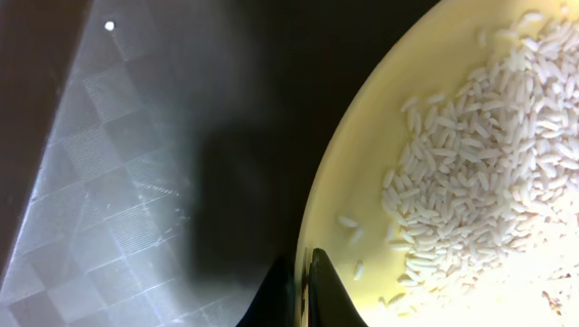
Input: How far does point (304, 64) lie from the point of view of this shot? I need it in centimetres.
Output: 9.4 centimeters.
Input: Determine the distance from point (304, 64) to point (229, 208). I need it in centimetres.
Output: 4.8 centimeters.
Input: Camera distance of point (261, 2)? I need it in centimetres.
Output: 9.0 centimeters.
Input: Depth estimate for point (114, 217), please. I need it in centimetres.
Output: 9.8 centimeters.
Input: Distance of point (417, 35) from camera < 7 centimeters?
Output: No.
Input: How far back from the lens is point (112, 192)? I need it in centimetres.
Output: 9.6 centimeters.
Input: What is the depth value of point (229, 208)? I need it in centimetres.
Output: 10.0 centimeters.
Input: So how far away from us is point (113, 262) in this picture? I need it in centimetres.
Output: 10.0 centimeters.
